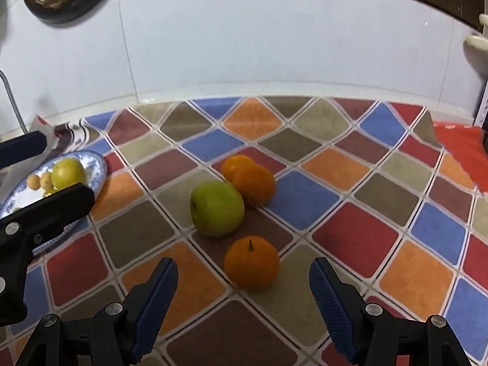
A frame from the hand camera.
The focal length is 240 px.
To fit around the orange at (252, 262), the fingers should spread 1.6 inches.
A grasp on the green apple at (217, 207) requires a jaw opening of about 1.8 inches.
The 3D distance between the large yellow-green fruit at (68, 171) and the blue-and-white plate at (97, 182) comes to 1.7 inches.
